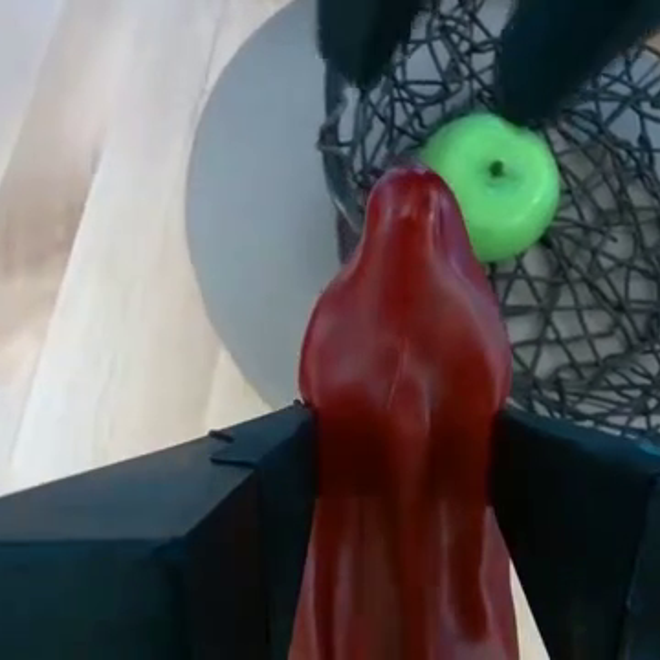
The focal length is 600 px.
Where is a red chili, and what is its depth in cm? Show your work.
Location: (407, 349)
Edge pixels: (314, 413), (495, 413)
Size in pixels = 495 - 314 = 181 px
True size ~ 3.1 cm
Distance from the camera = focal length * true size / size in pixels = 600 * 3.1 / 181 = 10.3 cm
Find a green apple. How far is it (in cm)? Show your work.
Location: (492, 162)
Edge pixels: (464, 118), (535, 240)
Size in pixels = sqrt((535 - 464)**2 + (240 - 118)**2) = 141 px
True size ~ 7.4 cm
Distance from the camera = focal length * true size / size in pixels = 600 * 7.4 / 141 = 31.5 cm
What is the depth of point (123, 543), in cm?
3.8
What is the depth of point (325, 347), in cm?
10.7
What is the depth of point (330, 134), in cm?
28.9
